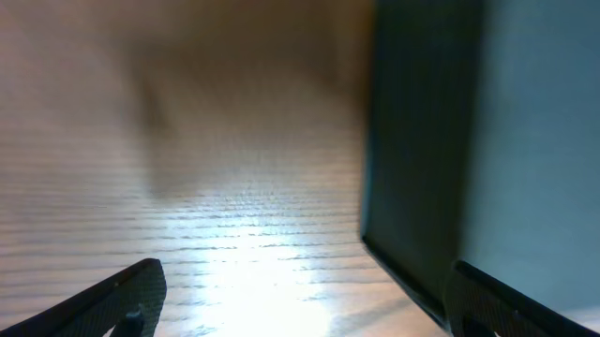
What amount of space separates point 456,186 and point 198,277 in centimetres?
13.6

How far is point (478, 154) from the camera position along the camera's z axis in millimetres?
97

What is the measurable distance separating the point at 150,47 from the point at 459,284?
0.154 metres

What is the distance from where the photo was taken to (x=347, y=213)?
0.179 meters

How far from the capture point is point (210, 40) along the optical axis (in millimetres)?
144

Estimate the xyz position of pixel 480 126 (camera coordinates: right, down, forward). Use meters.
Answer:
(0.056, -0.013, 0.095)

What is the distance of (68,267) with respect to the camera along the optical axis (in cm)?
14.8

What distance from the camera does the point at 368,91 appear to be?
16.8cm

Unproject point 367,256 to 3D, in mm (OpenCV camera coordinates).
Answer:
(41, 54, 188)

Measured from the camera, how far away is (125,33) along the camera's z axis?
13.5 centimetres

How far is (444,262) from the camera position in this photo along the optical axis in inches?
4.29

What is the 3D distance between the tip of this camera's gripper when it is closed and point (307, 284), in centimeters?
9.3

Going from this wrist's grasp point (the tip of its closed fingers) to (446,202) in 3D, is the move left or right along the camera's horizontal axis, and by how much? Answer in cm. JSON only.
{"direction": "right", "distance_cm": 5.2}

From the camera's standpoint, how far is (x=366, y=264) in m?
0.189

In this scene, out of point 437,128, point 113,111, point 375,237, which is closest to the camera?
point 437,128

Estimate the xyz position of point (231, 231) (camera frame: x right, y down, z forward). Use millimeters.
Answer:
(-38, 34, 164)

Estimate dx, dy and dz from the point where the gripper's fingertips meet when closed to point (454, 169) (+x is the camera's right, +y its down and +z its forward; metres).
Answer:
(0.053, -0.033, 0.009)

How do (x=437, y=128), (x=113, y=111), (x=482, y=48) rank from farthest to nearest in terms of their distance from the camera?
1. (x=113, y=111)
2. (x=437, y=128)
3. (x=482, y=48)

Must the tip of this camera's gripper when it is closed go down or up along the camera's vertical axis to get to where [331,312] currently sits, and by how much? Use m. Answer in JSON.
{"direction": "down", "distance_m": 0.056}

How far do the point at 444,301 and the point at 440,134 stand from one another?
0.057 meters

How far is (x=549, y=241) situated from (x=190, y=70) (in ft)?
0.531

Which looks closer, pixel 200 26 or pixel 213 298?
pixel 200 26

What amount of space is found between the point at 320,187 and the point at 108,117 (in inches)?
4.35

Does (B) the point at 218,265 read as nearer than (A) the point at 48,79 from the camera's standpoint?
No

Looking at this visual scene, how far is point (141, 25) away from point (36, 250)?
11.7 centimetres

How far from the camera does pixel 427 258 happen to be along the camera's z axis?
119 millimetres

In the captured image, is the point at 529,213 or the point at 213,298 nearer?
the point at 529,213
